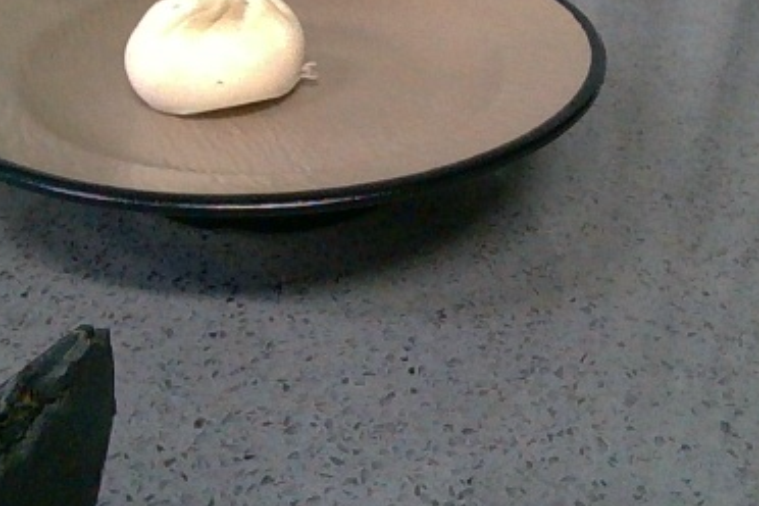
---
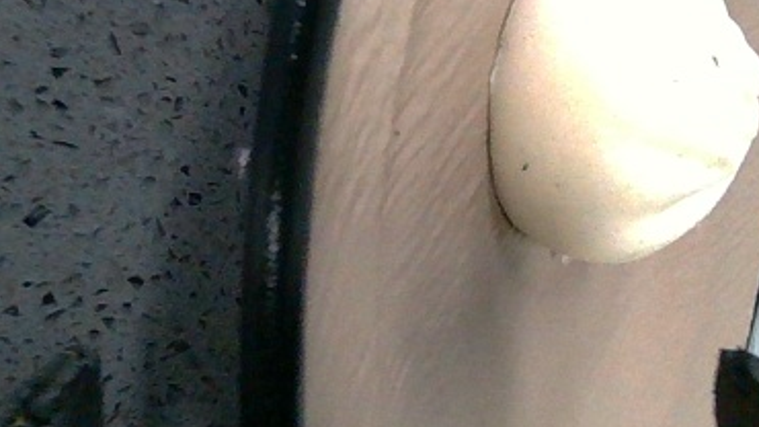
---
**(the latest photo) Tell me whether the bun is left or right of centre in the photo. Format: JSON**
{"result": "right"}

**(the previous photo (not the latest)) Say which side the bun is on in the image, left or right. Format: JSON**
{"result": "left"}

